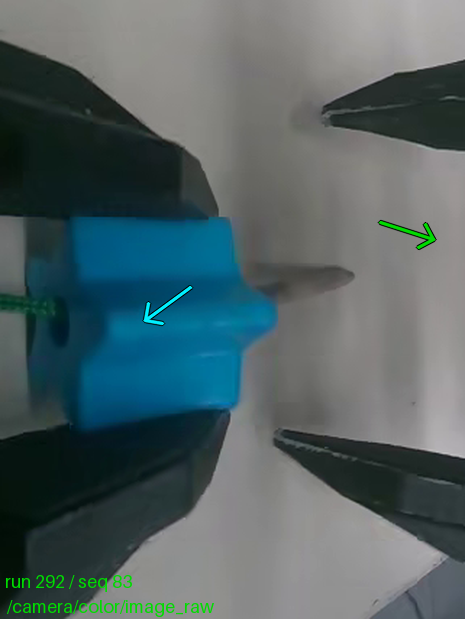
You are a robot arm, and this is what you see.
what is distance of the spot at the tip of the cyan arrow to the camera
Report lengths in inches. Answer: 3.0
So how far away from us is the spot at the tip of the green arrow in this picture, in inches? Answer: 6.8
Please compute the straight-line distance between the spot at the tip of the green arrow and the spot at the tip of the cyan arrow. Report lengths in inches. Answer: 4.9
